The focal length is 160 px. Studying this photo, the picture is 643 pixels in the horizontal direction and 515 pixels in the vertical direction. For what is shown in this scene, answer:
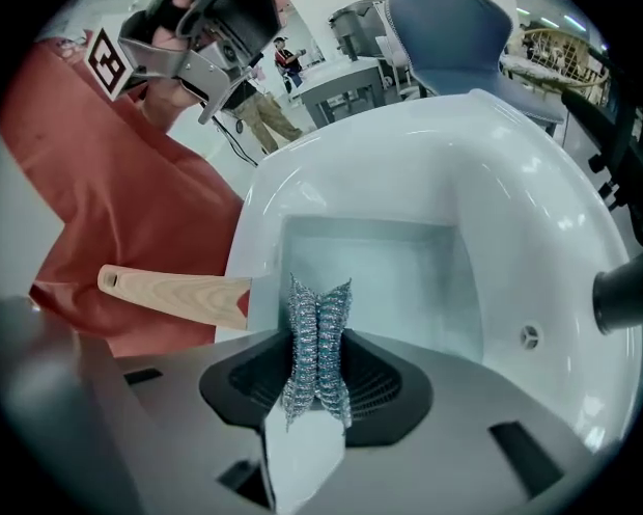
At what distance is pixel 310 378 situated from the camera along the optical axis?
7.5 cm

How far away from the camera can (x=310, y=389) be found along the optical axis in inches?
2.92

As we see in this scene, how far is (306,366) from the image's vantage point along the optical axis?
2.98 inches

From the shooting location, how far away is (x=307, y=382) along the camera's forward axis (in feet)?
0.24
